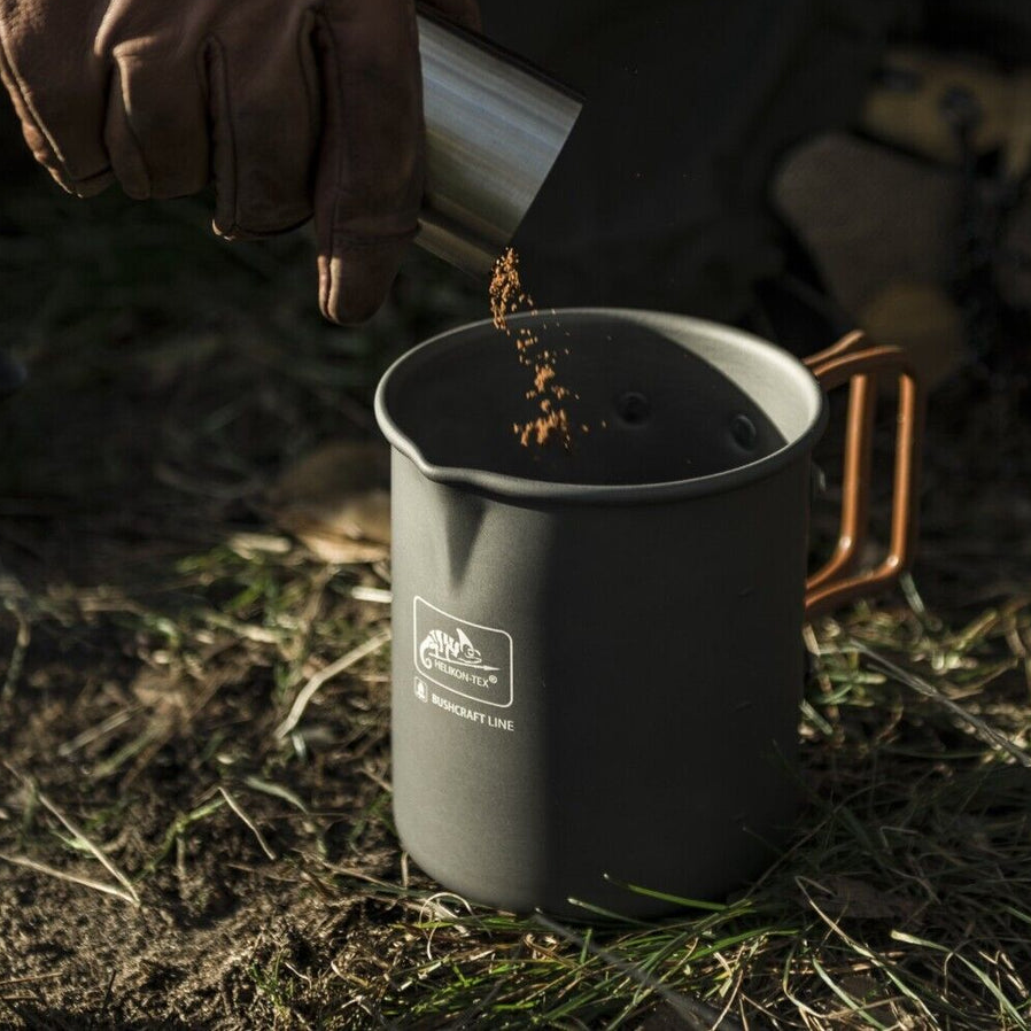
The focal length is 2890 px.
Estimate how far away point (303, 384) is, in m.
0.943
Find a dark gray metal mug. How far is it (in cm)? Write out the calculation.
Position in the image: (614, 604)
Opposite edges: (534, 907), (689, 319)
Apparent size = sqrt((689 - 534)^2 + (907 - 319)^2) = 608 px
Physical size ≈ 13.6 cm
Distance from the camera = focal length * physical size / apparent size = 2890 * 13.6 / 608 = 64.6 cm
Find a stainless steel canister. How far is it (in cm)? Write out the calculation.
Position in the image: (483, 142)
Opposite edges: (477, 272), (486, 39)
Apparent size = sqrt((486 - 477)^2 + (272 - 39)^2) = 233 px
Physical size ≈ 5.0 cm
Distance from the camera = focal length * physical size / apparent size = 2890 * 5.0 / 233 = 62.0 cm
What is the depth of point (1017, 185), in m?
0.869
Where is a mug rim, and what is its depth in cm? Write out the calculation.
Position in the image: (607, 490)
Opposite edges: (376, 418), (827, 411)
Apparent size = sqrt((827 - 376)^2 + (418 - 411)^2) = 451 px
Physical size ≈ 9.7 cm
Distance from the camera = focal length * physical size / apparent size = 2890 * 9.7 / 451 = 62.2 cm
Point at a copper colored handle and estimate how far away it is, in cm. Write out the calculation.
Position in the image: (857, 471)
Opposite edges: (857, 597), (866, 338)
Apparent size = sqrt((866 - 857)^2 + (597 - 338)^2) = 259 px
Physical size ≈ 6.3 cm
Distance from the camera = focal length * physical size / apparent size = 2890 * 6.3 / 259 = 70.3 cm
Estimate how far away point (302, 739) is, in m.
0.756
